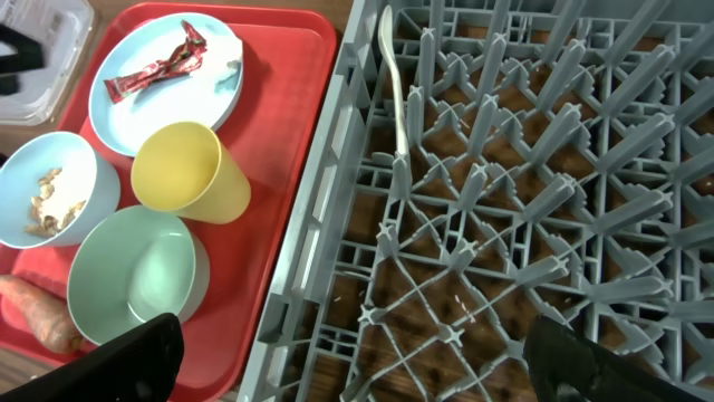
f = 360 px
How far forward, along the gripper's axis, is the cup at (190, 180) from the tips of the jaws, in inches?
9.0
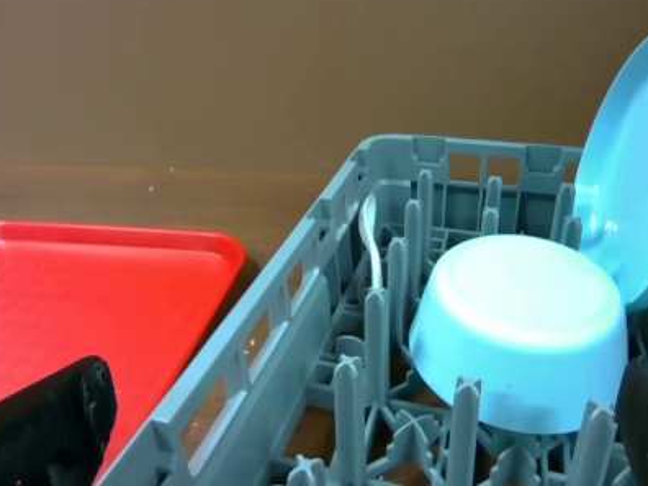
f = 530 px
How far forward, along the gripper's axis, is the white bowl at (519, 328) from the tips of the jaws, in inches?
4.8
